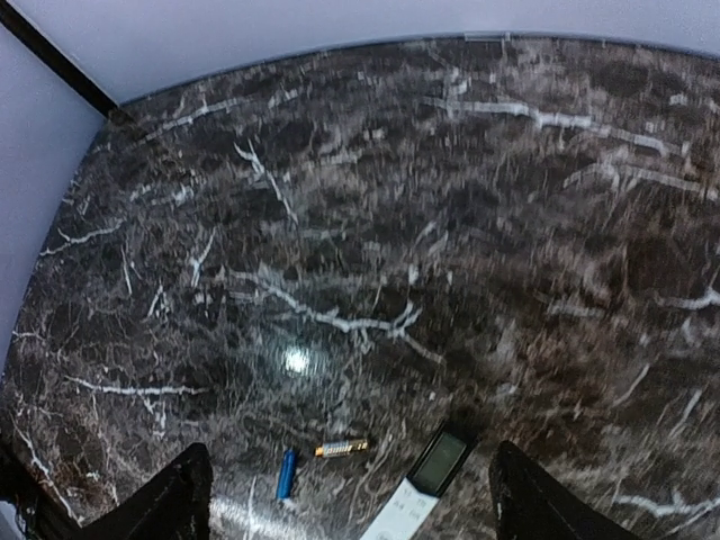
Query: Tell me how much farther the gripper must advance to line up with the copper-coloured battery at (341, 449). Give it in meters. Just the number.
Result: 0.126
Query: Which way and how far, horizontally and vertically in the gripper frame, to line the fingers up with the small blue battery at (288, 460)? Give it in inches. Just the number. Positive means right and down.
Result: -2.0, 6.9
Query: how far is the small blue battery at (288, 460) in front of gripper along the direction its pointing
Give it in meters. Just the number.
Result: 0.129
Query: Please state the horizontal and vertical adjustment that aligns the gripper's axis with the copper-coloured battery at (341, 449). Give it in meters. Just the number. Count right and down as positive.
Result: -0.007, 0.154
